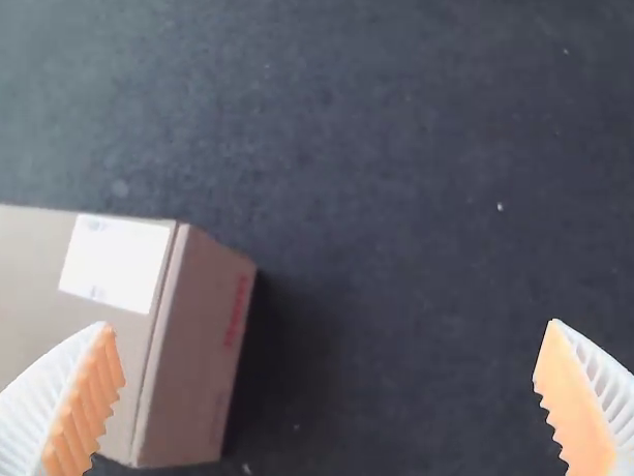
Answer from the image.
1. Seen from the camera, which is farther off, the spot at column 488, row 331 or the spot at column 245, row 245?
the spot at column 245, row 245
2. I need the actual distance from the spot at column 556, row 267 to the box at column 129, row 332, not the on-screen one. (Unit: centimetres) Round it. Don't use digits.
twenty-three centimetres
3. Please tell me the depth of the spot at column 510, row 286 as seen from the camera. (Unit: centimetres) Round it. Don't use digits.
thirty centimetres
